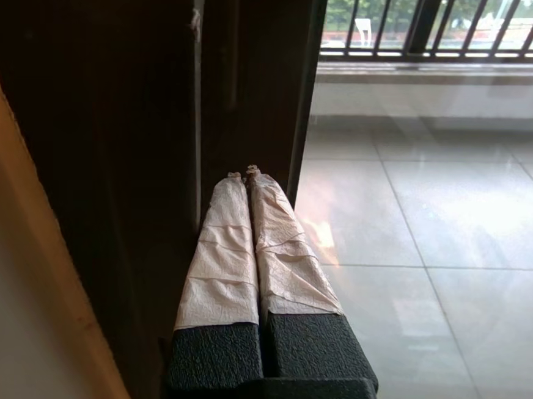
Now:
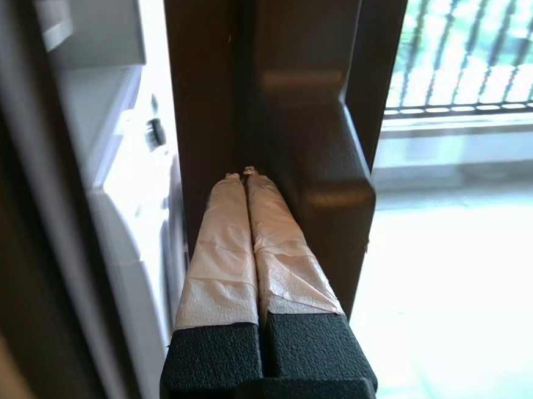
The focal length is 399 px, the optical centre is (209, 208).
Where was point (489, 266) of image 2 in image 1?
out of view
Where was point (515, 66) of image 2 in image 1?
out of view
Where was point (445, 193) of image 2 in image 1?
out of view
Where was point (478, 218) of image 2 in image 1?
out of view
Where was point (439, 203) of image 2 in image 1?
out of view
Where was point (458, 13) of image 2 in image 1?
out of view
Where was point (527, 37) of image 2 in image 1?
out of view
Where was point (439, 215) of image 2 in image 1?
out of view
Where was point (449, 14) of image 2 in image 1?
out of view
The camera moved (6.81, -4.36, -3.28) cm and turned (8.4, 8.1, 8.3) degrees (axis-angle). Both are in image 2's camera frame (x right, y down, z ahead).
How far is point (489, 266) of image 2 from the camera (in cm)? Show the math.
Same point in image 1: out of view, so can't triangulate
Depth ≈ 158.1 cm
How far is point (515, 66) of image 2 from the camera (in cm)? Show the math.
Same point in image 1: out of view, so can't triangulate
Depth ≈ 198.5 cm
